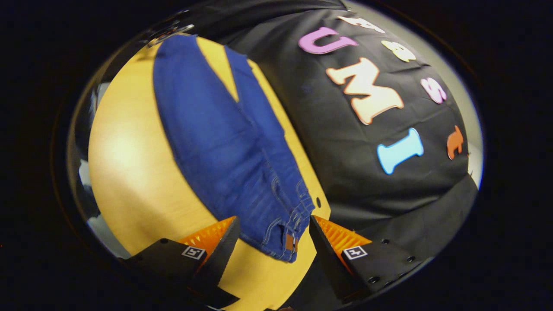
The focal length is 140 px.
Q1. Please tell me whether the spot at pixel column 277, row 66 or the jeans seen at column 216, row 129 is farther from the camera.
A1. The spot at pixel column 277, row 66

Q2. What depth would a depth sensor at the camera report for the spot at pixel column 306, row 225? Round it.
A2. 15 inches

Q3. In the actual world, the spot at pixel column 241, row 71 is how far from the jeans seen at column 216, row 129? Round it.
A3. 15 inches

